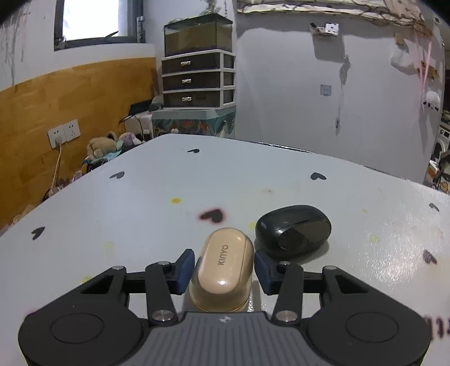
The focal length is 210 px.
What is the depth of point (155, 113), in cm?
92.6
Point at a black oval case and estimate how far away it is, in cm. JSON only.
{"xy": [294, 231], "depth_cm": 17.9}
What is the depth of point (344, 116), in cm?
81.5
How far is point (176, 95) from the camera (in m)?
0.898
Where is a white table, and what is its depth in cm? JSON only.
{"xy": [141, 203], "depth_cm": 27.2}
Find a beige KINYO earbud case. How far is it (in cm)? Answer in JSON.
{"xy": [225, 267], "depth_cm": 13.9}
